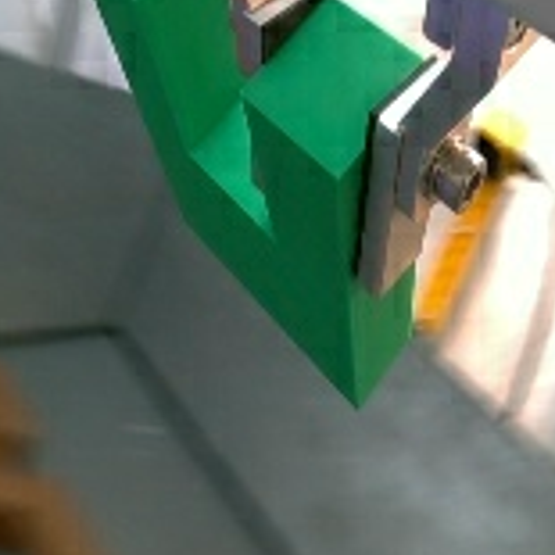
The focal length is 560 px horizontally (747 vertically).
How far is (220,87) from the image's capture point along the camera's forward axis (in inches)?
7.23

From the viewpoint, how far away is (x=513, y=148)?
0.560 meters

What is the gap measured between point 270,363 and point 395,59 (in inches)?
17.48

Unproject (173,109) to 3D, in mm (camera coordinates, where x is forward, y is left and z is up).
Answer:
(176, 32, 38)

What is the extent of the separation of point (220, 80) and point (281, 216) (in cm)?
5.5

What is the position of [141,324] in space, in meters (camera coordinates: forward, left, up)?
(0.607, 0.146, -0.038)

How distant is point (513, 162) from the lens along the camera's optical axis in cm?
55.8

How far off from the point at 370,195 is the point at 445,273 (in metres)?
0.485

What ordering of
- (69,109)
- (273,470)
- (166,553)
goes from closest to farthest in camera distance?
1. (166,553)
2. (273,470)
3. (69,109)

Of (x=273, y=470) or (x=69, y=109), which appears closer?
(x=273, y=470)

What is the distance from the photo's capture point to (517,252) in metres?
0.570

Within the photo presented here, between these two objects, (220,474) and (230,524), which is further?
(220,474)

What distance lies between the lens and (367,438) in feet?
1.657

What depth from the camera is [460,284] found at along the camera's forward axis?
1.950ft

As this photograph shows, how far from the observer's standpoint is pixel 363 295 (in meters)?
0.151

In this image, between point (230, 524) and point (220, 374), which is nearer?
point (230, 524)

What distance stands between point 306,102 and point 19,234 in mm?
477

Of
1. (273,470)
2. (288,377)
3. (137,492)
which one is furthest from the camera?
(288,377)

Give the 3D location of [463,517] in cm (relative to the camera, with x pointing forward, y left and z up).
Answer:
(46.0, -15.8, -15.3)

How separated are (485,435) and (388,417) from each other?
8.6 cm

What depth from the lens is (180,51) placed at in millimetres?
169

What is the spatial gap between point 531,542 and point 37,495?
378 millimetres

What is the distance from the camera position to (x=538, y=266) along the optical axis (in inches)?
22.04
